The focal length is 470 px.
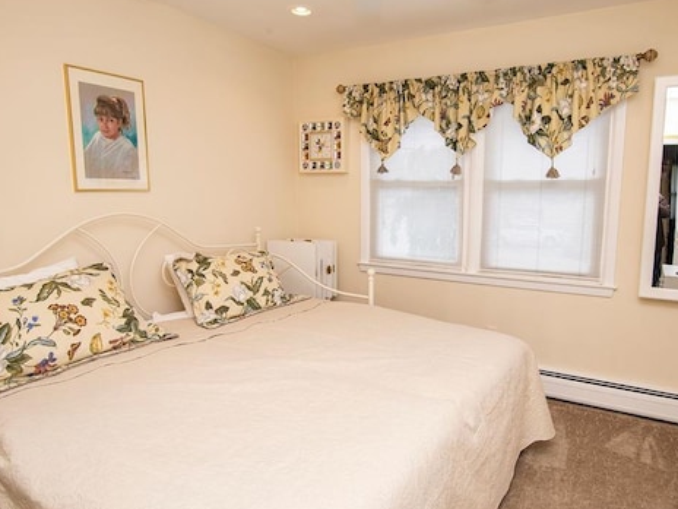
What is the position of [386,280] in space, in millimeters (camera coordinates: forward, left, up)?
(3647, -383, -201)

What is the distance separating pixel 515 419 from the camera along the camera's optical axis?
1973mm

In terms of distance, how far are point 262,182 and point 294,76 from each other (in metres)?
0.97

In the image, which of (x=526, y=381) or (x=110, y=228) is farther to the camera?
(x=110, y=228)

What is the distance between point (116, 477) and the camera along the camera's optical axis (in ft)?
3.99

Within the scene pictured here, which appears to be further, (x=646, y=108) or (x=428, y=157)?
(x=428, y=157)

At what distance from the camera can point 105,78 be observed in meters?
2.64

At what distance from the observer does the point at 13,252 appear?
2.35 metres

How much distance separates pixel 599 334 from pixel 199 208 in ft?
8.99

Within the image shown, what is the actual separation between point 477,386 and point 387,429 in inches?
19.6

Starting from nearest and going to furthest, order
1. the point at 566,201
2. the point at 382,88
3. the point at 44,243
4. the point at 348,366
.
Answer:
the point at 348,366 < the point at 44,243 < the point at 566,201 < the point at 382,88

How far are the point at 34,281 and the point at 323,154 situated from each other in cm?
223

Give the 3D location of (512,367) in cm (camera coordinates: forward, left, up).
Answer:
(198, -76, -50)

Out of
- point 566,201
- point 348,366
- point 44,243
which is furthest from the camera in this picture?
point 566,201

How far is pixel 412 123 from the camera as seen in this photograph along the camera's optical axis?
3.40 m

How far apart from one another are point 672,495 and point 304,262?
2.59 m

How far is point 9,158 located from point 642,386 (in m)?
3.64

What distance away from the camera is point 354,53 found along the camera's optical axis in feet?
11.8

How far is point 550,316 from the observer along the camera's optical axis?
9.81 feet

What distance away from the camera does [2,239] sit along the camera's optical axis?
7.57 feet

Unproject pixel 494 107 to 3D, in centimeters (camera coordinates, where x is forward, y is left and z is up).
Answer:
(300, -103, 97)

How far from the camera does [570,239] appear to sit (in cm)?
289

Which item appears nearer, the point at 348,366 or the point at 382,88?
the point at 348,366
